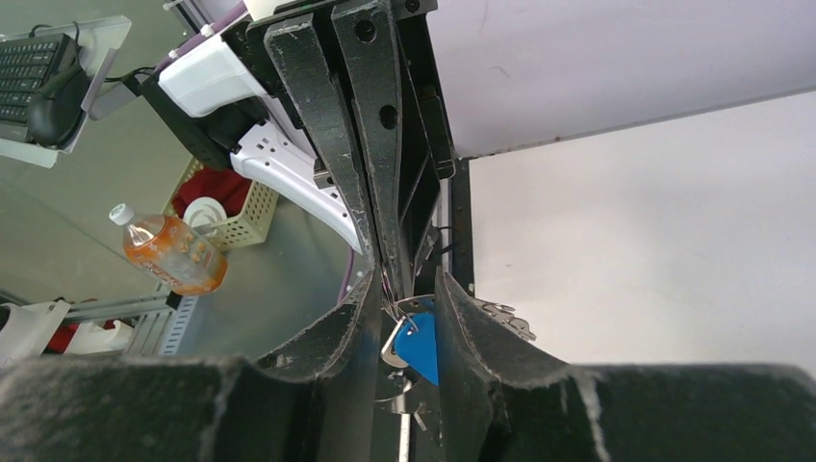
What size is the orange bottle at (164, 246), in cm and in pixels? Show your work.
Actual size ≈ 20.2 cm
Edges: (111, 210), (219, 284)
Size in pixels = √((219 - 111)² + (284 - 210)²) = 131 px
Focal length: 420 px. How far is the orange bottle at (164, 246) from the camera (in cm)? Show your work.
Depth = focal length × actual size / size in pixels = 420 × 20.2 / 131 = 64.8 cm
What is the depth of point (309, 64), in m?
0.161
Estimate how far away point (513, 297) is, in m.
0.556
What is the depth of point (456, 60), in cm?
66.4
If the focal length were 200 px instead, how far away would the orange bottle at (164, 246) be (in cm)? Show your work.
Depth = focal length × actual size / size in pixels = 200 × 20.2 / 131 = 30.8 cm
